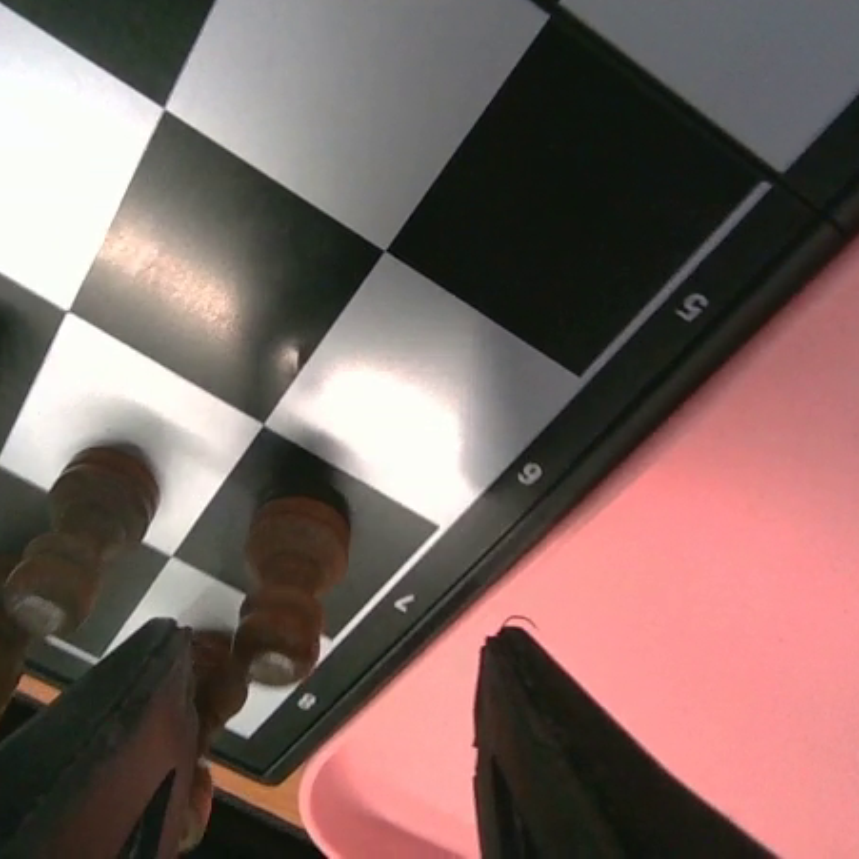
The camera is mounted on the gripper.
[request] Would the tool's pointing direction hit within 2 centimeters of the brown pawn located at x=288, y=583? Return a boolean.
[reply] true
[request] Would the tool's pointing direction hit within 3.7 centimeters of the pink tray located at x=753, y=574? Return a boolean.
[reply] false
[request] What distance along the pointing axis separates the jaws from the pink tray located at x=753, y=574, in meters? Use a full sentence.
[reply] Only counting the approach direction, the pink tray located at x=753, y=574 is forward of the fingertip plane by 0.033 meters.
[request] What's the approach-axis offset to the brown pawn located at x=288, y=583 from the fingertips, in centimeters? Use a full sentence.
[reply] To be level with the brown pawn located at x=288, y=583, the gripper must still advance 1.1 centimeters.
